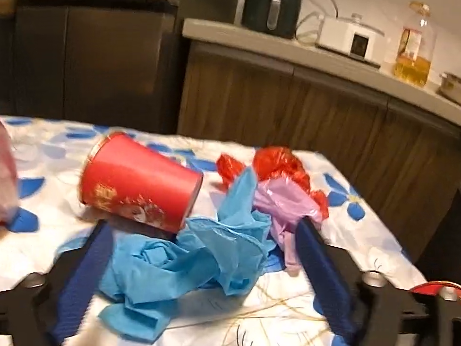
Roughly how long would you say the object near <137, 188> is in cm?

8.7

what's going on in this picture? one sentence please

a gripper is reaching toward a table with a flower-patterned cover, where a red paper cup lies on its side next to crumpled blue, purple and red plastic bags, with a kitchen counter behind.

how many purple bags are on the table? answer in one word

one

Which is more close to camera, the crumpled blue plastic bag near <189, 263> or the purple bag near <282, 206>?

crumpled blue plastic bag

